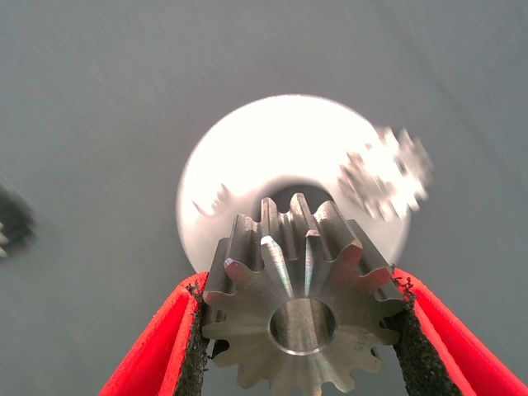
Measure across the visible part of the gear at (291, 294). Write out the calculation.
Physical size ≈ 4.6 cm
Edge pixels: (205, 292), (401, 297)
Size in pixels = √((401 - 205)² + (297 - 292)²) = 196 px
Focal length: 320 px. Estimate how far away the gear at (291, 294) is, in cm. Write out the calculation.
Depth = focal length · physical size / size in pixels = 320 · 4.6 / 196 = 7.5 cm
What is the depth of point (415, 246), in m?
0.20
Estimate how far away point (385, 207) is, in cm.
16.4
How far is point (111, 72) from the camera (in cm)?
16.8
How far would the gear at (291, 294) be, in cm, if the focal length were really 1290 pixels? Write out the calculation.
Depth = focal length · physical size / size in pixels = 1290 · 4.6 / 196 = 30.3 cm
